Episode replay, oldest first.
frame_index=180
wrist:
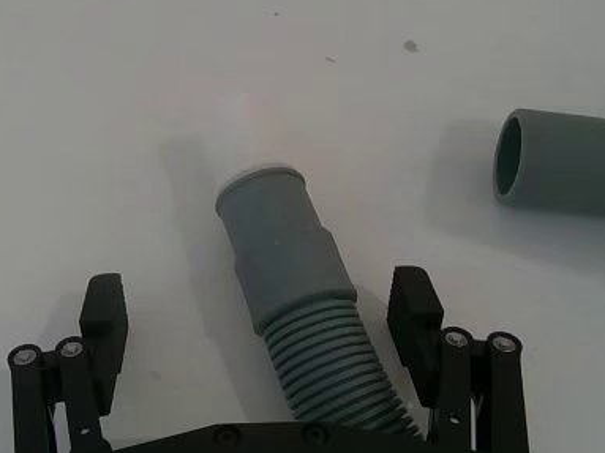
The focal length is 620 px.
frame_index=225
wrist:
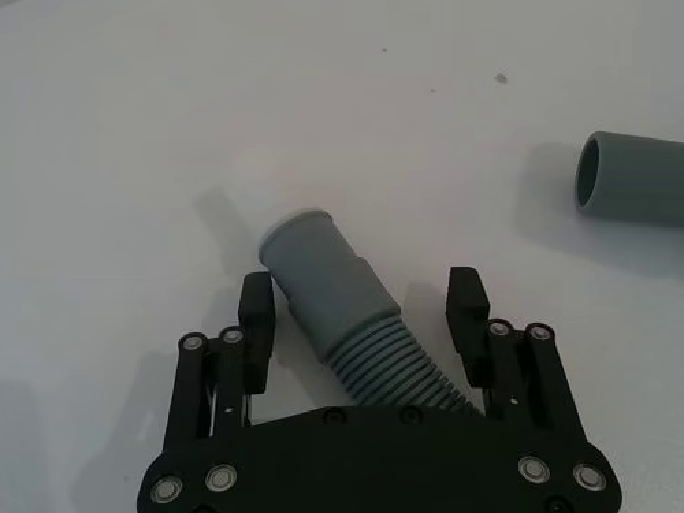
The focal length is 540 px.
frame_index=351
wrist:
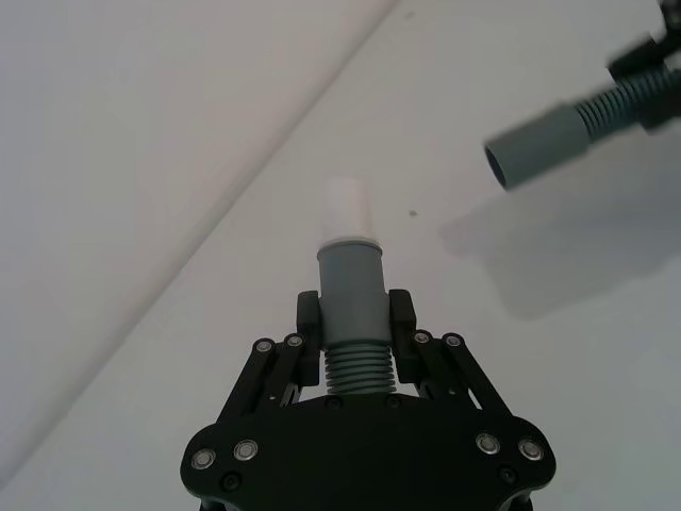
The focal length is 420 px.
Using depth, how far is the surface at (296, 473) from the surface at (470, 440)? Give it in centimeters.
The straight-line distance between the surface at (296, 473) and the surface at (470, 440) is 4.0cm.
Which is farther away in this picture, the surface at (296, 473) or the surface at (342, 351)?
Of the two, the surface at (296, 473) and the surface at (342, 351), the farther is the surface at (342, 351).
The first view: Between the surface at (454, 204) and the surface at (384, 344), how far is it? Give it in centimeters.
The 3D distance between the surface at (384, 344) and the surface at (454, 204) comes to 4.2cm.
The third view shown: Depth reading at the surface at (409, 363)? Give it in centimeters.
The camera's distance to the surface at (409, 363) comes out to 13.2cm.
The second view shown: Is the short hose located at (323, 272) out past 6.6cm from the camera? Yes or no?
Yes
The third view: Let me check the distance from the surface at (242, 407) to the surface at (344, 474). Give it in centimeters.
The direct distance between the surface at (242, 407) and the surface at (344, 474) works out to 3.7cm.
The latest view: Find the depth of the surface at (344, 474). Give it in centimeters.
Along the camera's viewing axis, the surface at (344, 474) is 8.6cm out.
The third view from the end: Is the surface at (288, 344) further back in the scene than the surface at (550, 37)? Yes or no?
No
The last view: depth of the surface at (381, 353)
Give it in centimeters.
From where the picture was taken, the surface at (381, 353) is about 13.7cm away.
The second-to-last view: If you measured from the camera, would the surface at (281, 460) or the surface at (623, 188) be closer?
Measured from the camera, the closer of the surface at (281, 460) and the surface at (623, 188) is the surface at (281, 460).
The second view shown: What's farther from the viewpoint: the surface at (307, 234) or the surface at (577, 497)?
Of the surface at (307, 234) and the surface at (577, 497), the more distant from the viewpoint is the surface at (307, 234).
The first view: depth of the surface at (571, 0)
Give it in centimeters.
The range from the camera to the surface at (571, 0) is 21.8cm.
